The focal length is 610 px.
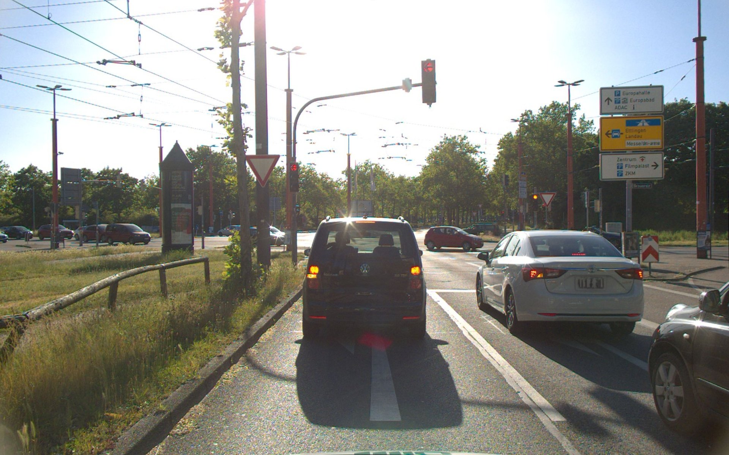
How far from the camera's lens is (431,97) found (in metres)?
16.9

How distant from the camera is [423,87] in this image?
16.9m

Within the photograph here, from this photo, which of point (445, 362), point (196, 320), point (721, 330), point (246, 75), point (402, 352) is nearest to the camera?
point (721, 330)

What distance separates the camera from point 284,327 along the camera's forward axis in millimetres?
9316

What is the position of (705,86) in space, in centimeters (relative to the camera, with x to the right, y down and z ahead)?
(1621, -633, 2964)

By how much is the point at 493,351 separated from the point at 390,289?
151cm

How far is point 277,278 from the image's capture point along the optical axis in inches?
548

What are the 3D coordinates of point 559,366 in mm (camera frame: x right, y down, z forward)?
(2140, 1544, 6961)

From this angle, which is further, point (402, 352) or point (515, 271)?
point (515, 271)

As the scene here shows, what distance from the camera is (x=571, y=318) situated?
319 inches

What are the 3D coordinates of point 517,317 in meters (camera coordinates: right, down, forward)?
(2.13, 1.29, 8.87)

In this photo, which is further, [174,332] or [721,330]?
[174,332]

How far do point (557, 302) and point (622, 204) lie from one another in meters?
72.1

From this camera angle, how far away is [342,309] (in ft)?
26.0

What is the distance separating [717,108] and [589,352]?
68598 mm

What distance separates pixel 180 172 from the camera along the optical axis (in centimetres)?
2984

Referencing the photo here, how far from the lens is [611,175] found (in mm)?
22449

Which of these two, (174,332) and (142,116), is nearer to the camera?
(174,332)

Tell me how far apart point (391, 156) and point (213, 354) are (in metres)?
30.9

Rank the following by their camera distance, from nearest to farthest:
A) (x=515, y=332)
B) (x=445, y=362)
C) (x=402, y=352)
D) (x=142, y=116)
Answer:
(x=445, y=362) < (x=402, y=352) < (x=515, y=332) < (x=142, y=116)

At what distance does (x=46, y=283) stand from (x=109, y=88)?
9.15 meters

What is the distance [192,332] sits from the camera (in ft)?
24.7

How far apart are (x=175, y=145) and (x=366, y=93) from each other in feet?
52.4
